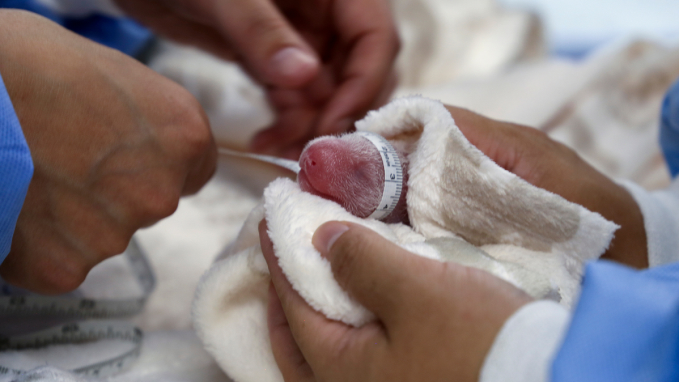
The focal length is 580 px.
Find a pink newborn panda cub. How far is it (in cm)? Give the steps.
Pixel: (350, 175)
Edge pixels: (304, 150), (407, 211)
Size in pixels = √((407 - 304)² + (211 - 150)²) = 120 px
Physical size ≈ 6.0 cm
Distance from the camera = focal length · physical size / size in pixels = 580 · 6.0 / 120 = 29.0 cm
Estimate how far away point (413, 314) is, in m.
0.232
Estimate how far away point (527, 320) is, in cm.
21.9
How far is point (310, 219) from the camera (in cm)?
27.2
